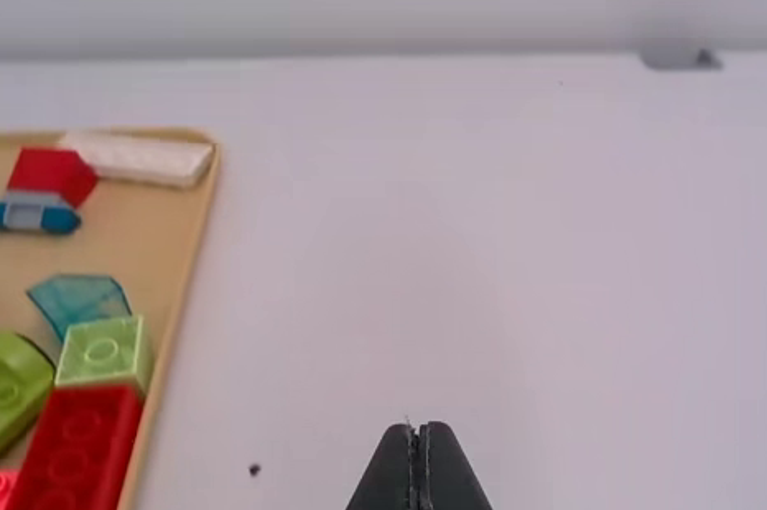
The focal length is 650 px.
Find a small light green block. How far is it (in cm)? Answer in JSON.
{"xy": [104, 352], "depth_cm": 27.0}
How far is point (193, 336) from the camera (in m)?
0.304
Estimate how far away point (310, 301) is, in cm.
32.2
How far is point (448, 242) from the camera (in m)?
0.356
